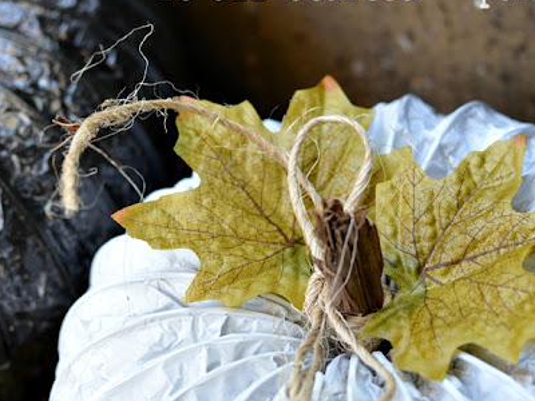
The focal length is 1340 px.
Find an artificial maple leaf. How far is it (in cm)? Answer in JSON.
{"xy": [253, 195], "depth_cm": 48.0}
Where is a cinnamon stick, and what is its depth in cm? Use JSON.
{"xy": [351, 259], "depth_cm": 44.0}
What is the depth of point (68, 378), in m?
0.50
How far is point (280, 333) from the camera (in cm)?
47.9
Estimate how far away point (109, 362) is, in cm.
48.3
